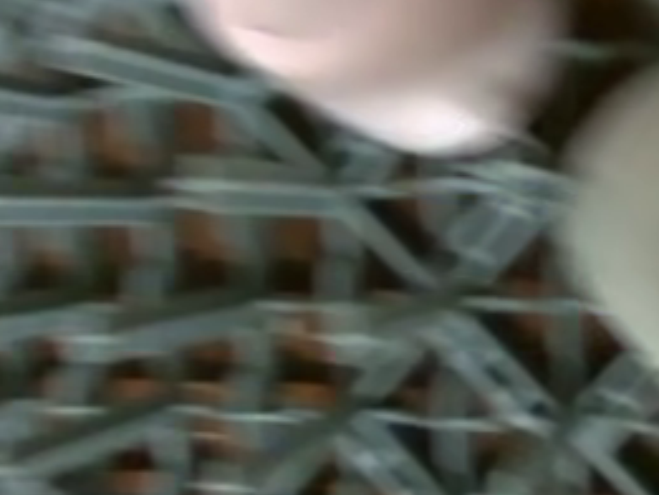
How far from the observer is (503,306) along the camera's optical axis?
0.255m

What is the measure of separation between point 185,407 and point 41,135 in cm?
11.6

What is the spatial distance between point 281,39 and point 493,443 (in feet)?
0.483

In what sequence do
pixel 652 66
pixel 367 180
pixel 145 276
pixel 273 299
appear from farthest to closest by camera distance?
pixel 145 276, pixel 273 299, pixel 367 180, pixel 652 66

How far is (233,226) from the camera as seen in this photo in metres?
0.301

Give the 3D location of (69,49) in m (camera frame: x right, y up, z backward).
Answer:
(-0.091, 0.071, -0.326)

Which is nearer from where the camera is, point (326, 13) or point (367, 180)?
point (326, 13)

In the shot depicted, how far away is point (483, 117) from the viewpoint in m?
0.230

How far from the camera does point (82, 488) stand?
0.332 metres

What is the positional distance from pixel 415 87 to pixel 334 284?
100mm

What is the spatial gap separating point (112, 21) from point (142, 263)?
86 millimetres

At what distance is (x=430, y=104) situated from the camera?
20.9 cm

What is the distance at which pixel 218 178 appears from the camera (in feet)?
0.987

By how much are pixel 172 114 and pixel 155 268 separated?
5.6 cm

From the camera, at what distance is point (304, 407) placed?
29.4 centimetres

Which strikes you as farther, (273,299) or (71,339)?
(71,339)

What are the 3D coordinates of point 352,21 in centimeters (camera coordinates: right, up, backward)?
(0.6, 4.5, -17.2)

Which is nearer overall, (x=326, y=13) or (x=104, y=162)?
(x=326, y=13)

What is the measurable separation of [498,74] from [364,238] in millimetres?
81

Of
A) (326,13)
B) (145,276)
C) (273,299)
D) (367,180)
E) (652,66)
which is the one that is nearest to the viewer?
(326,13)

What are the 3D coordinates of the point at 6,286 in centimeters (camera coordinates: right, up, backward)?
(-12.4, -1.6, -35.1)

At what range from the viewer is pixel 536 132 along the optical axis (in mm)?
246

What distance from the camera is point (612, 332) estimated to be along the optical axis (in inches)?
9.54
